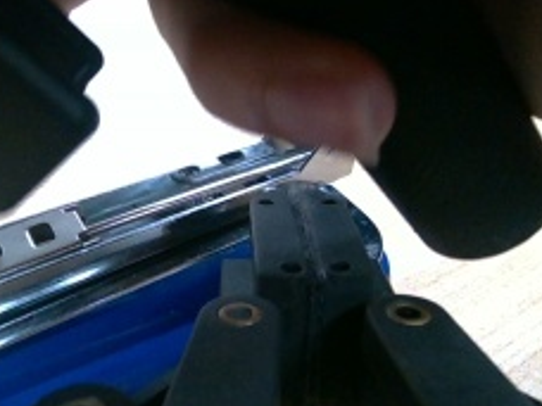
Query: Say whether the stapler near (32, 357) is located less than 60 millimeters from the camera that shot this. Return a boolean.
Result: false
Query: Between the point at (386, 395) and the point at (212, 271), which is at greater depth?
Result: point at (212, 271)
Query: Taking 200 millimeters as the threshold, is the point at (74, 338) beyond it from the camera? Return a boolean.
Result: false
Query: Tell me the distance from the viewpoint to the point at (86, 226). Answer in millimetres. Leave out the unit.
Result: 97
